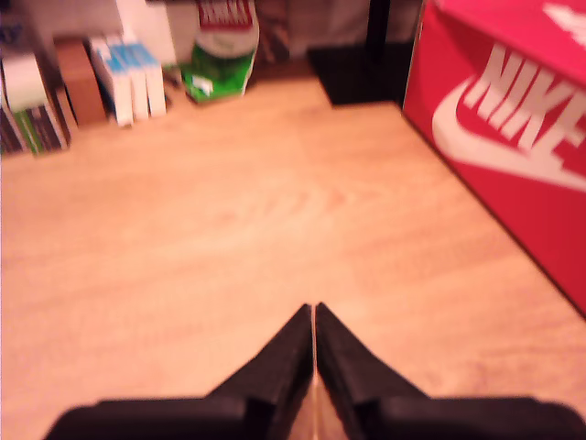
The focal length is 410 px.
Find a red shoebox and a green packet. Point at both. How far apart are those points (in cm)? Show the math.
Red shoebox: at (495, 96), depth ≈ 30.7 cm
Green packet: at (218, 71), depth ≈ 49.3 cm
Difference across the image ≈ 25.8 cm
Depth difference = 49.3 − 30.7 = 18.6 cm
Total distance = √(difference across the image² + depth difference²) = √(25.8² + 18.6²) = 31.8 cm
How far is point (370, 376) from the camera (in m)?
0.087
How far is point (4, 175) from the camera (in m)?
0.348
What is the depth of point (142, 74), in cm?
43.5
